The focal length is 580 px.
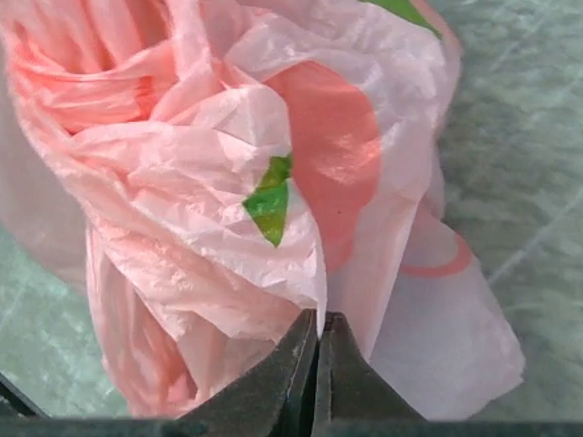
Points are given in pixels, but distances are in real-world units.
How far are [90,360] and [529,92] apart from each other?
0.279 m

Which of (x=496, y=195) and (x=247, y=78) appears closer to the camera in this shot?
(x=247, y=78)

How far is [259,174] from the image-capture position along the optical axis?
5.13 inches

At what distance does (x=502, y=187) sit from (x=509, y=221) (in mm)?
17

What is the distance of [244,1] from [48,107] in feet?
0.194

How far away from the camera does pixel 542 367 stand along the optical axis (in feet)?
0.734

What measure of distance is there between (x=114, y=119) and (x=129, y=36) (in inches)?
0.82

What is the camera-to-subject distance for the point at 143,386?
19.0 cm

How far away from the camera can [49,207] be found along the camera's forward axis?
0.232 meters

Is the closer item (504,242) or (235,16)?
(235,16)

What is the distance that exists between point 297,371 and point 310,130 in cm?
7.1

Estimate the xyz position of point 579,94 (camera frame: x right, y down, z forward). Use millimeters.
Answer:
(128, -55, 246)

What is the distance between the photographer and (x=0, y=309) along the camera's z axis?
39.0 centimetres

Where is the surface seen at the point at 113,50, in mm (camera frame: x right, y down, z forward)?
(-44, -41, 150)

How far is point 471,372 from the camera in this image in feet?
0.679

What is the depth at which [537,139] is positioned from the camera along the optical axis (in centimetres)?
25.0

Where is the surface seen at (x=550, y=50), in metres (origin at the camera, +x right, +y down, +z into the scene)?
(0.119, -0.077, 0.258)

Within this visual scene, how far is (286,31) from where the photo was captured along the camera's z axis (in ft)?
0.497

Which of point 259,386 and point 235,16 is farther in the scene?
point 235,16

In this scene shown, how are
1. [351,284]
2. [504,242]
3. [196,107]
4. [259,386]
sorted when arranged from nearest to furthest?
[259,386], [196,107], [351,284], [504,242]

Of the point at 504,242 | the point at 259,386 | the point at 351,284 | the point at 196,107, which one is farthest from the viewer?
the point at 504,242

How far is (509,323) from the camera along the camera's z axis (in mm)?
235

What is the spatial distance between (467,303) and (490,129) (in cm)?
9.4
